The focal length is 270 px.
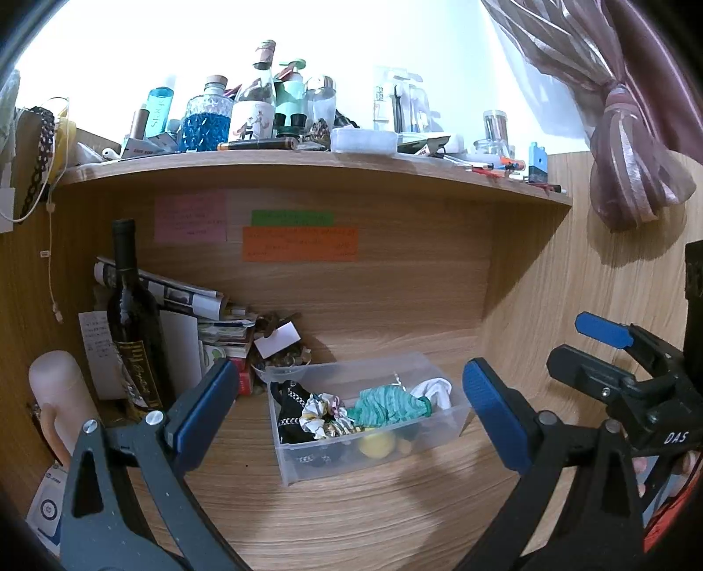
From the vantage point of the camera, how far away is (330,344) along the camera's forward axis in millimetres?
512

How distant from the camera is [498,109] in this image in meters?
0.482

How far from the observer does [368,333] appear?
52.7 cm

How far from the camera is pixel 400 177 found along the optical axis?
28.7cm

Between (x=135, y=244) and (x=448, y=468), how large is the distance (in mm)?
608

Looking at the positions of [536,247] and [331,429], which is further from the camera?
[536,247]

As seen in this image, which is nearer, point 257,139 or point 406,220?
point 257,139

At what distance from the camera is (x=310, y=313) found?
1.606 feet

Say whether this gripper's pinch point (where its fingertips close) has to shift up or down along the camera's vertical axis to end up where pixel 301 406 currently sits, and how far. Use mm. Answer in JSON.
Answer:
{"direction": "down", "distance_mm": 105}

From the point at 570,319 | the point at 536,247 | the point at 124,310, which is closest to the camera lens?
the point at 124,310

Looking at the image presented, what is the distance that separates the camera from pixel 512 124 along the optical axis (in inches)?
17.99

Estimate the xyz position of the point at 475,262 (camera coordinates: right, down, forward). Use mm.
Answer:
(271, -47, 545)

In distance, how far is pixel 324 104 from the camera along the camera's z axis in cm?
31.1

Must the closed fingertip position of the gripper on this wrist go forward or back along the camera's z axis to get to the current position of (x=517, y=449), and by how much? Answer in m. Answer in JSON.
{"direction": "back", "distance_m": 0.071}

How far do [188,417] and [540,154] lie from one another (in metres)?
0.549

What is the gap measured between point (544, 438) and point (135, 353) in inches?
13.10

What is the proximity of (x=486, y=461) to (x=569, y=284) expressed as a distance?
30.9 centimetres

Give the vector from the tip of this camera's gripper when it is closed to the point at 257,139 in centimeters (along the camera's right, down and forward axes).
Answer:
(-8.7, -17.2, 8.6)

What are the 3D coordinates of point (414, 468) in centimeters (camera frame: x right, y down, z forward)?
(7.8, 22.8, 27.1)

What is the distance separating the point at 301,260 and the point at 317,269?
1.29 inches

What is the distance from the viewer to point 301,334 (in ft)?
1.621

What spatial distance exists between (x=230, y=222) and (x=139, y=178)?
20.0 centimetres

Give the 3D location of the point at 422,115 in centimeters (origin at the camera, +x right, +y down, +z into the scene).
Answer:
(12.8, -30.5, 40.5)

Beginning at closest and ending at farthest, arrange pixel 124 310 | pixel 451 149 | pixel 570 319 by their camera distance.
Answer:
pixel 124 310 < pixel 451 149 < pixel 570 319

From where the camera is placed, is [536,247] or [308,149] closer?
[308,149]

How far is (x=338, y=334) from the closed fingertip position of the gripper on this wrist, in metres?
0.387

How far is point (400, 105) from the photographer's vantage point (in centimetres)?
38.9
